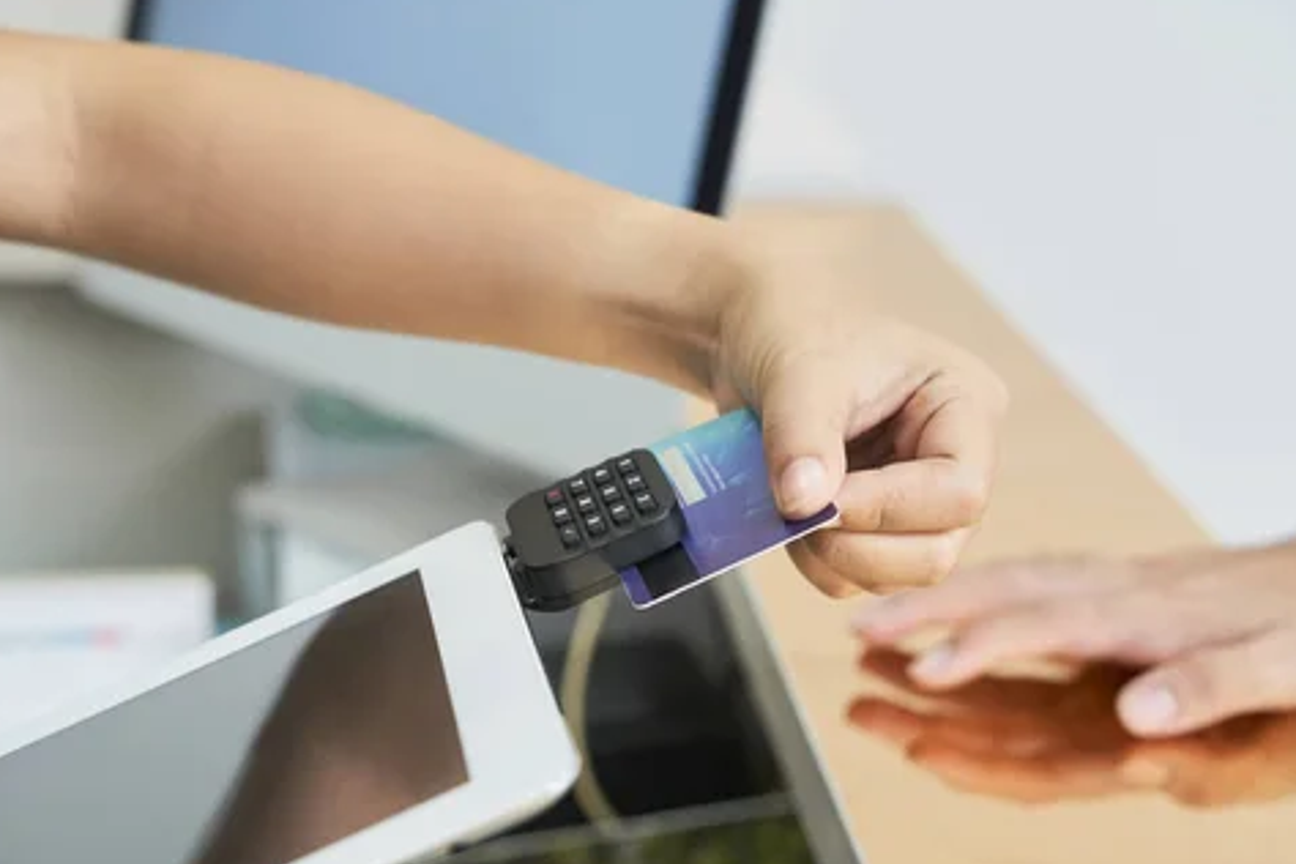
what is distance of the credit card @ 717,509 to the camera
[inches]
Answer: 26.5 in
